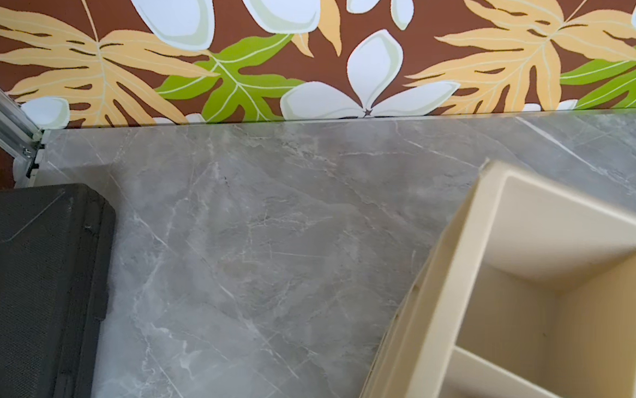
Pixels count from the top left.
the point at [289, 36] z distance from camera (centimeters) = 42.4
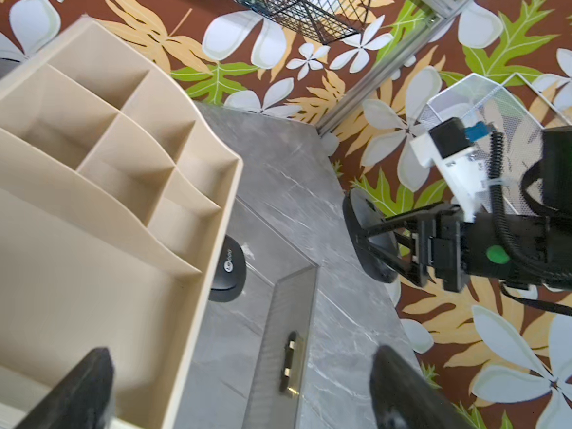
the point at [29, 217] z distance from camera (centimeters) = 17.7
